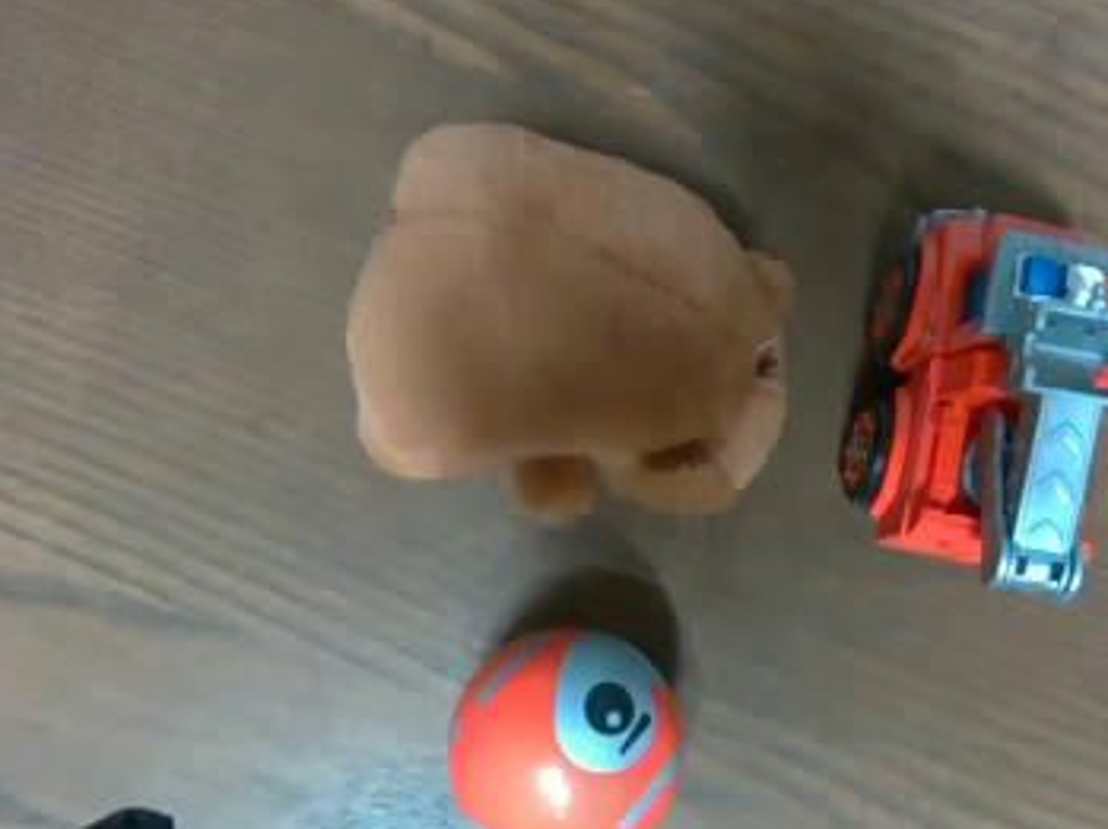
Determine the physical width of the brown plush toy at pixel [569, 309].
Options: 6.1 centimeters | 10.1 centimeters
10.1 centimeters

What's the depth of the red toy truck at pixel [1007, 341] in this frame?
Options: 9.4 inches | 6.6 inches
9.4 inches

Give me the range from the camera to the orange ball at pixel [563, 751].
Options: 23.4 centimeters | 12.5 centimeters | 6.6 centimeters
23.4 centimeters

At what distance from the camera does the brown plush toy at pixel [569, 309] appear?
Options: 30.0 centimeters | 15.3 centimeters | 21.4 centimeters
21.4 centimeters

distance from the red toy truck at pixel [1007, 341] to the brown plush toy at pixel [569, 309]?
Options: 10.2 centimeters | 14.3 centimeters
10.2 centimeters

